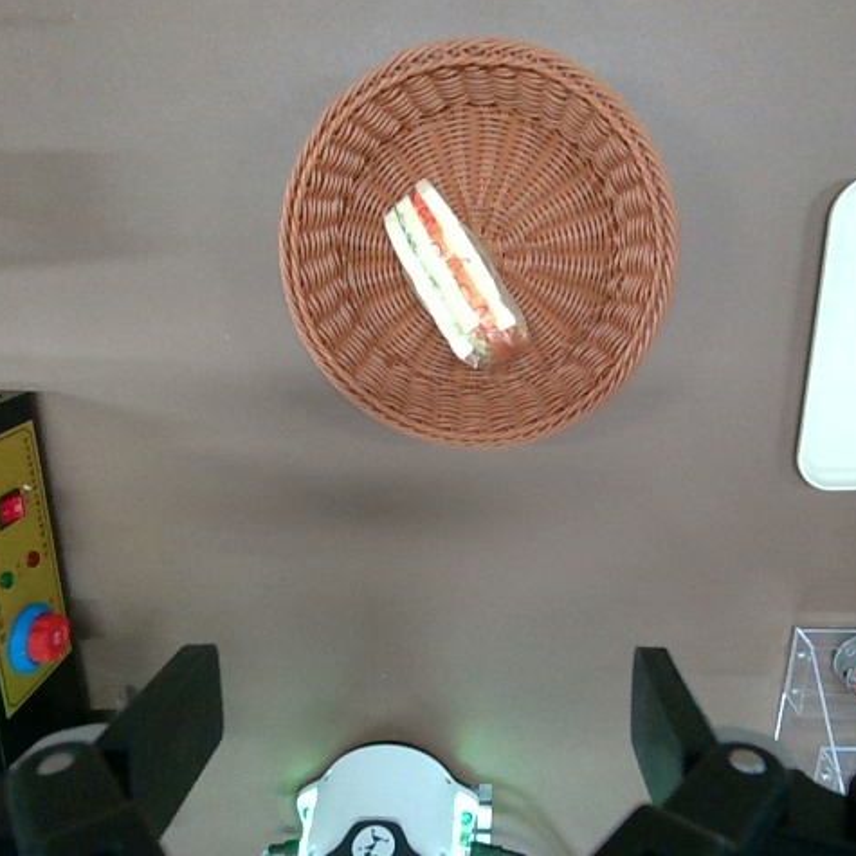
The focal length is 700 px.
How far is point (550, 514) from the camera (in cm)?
63.8
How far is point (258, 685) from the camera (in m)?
0.693
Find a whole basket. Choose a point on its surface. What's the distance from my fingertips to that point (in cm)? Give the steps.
Where the fingertips would meet: at (432, 656), depth ≈ 16.3 cm
Whole basket: at (534, 152), depth ≈ 53.0 cm
Ahead = object depth - fingertip depth = 53.0 - 16.3 = 36.7 cm
Right of the fingertips ≈ 5.0 cm
Down from the fingertips ≈ -26.6 cm
Total distance = √(ahead² + right² + down²) = √(36.7² + 5.0² + (-26.6)²) = 45.6 cm
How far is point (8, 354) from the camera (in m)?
0.591
